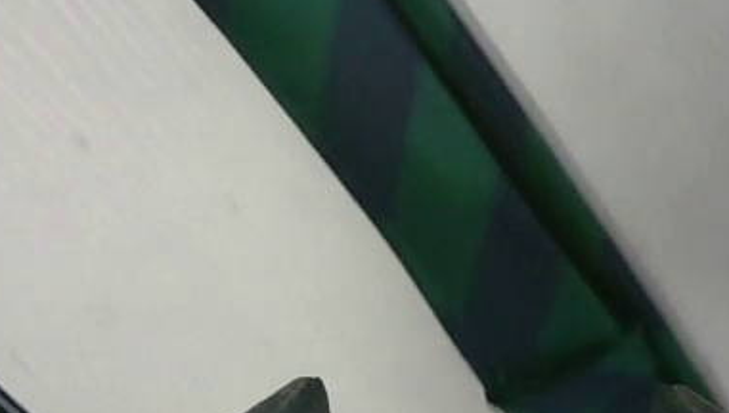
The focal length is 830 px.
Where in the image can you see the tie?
[425, 167]

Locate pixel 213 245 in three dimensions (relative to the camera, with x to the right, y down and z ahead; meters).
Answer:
(-0.041, 0.012, 0.242)

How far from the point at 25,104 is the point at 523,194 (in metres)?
0.131

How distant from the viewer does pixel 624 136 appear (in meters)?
0.195

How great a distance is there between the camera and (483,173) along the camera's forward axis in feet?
0.658

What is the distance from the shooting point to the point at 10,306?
0.271 meters

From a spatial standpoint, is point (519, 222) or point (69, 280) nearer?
point (519, 222)

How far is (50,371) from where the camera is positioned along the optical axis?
281mm

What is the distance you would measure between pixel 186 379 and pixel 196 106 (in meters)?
0.093

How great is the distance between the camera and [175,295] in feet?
0.832

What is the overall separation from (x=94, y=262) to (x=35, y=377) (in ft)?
0.185

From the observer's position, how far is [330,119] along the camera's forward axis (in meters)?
0.204

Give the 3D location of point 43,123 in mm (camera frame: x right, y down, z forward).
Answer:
(-82, -21, 236)

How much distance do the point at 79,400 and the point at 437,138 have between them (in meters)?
0.161

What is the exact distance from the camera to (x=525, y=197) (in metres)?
0.203

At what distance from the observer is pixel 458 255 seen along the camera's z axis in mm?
214

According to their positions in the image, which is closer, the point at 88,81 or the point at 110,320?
the point at 88,81

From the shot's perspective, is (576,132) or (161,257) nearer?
(576,132)
